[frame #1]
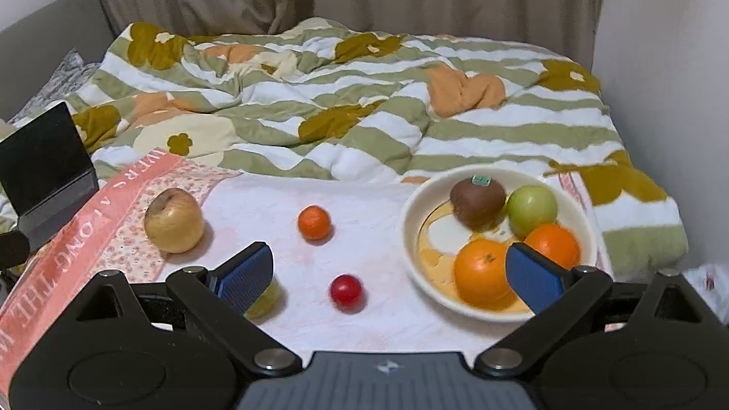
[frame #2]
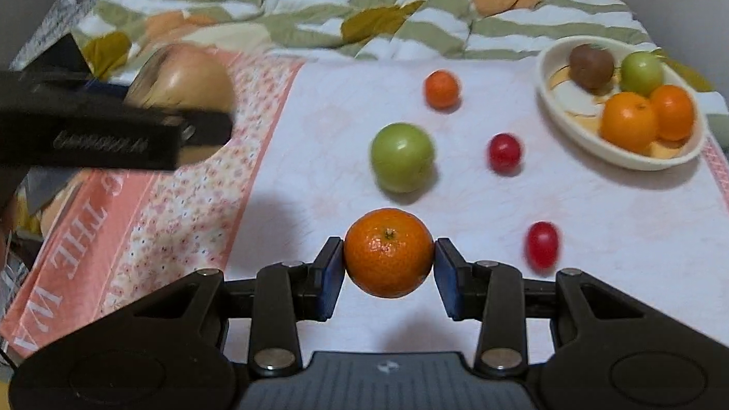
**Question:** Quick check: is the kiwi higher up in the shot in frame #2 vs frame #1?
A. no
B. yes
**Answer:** B

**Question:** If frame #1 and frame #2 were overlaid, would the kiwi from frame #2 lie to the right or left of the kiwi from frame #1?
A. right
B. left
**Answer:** A

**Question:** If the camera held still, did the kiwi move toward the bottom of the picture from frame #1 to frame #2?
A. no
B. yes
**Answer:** A

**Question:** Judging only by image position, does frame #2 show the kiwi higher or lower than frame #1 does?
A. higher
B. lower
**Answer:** A

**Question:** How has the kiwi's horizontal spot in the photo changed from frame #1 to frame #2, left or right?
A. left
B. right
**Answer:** B

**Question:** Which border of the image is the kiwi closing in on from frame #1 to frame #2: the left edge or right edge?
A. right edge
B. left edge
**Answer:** A

